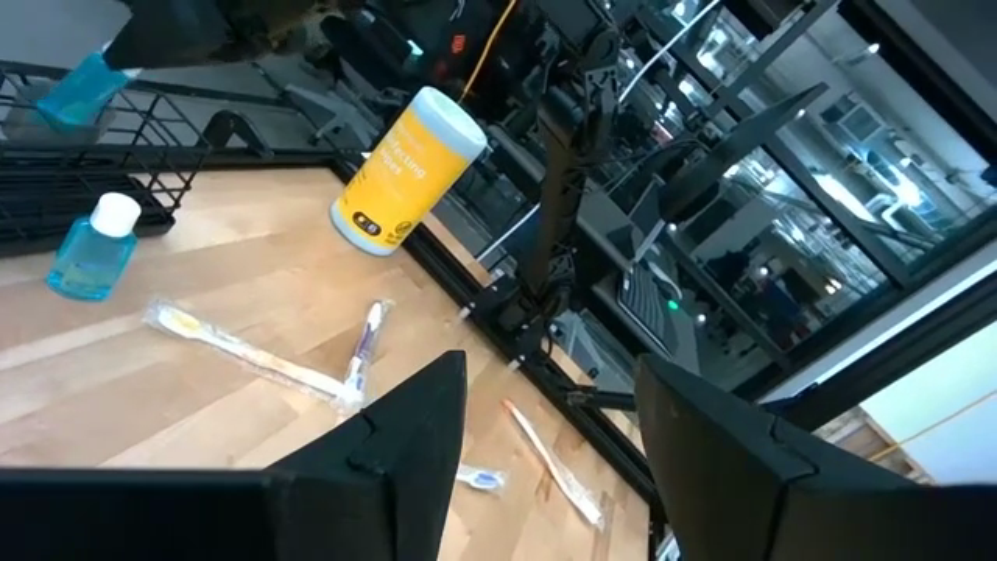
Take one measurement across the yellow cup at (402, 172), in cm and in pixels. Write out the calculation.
True span ≈ 10.1 cm
Edge pixels: (376, 148), (436, 202)
Apparent span = √((436 − 376)² + (202 − 148)²) = 81 px
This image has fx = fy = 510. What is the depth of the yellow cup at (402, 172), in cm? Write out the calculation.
Distance from the camera = focal length × true span ÷ apparent span = 510 × 10.1 ÷ 81 = 63.6 cm
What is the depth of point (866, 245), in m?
3.283
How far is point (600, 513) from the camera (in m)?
0.653
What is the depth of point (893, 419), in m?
2.801
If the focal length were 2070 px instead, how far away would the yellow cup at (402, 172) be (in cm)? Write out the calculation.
Distance from the camera = focal length × true span ÷ apparent span = 2070 × 10.1 ÷ 81 = 258.1 cm
